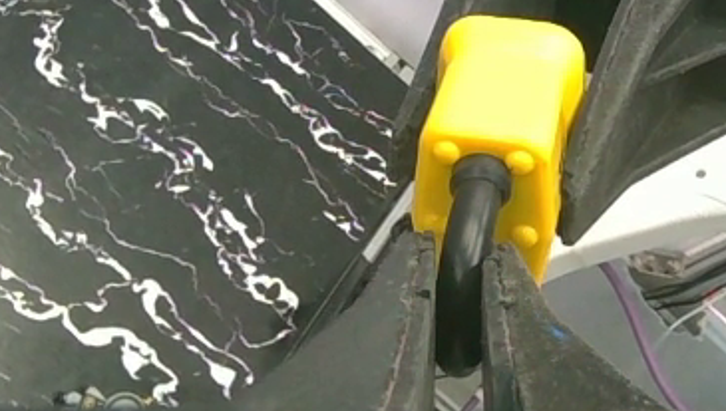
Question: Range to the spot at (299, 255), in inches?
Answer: approximately 27.5 inches

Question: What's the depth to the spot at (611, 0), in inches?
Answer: approximately 8.4 inches

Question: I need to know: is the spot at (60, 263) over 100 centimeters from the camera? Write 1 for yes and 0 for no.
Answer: 0

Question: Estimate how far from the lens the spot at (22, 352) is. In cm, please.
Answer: approximately 56.9 centimeters

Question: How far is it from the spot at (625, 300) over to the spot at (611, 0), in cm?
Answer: approximately 68.8 centimeters

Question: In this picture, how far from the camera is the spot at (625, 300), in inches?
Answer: approximately 33.6 inches

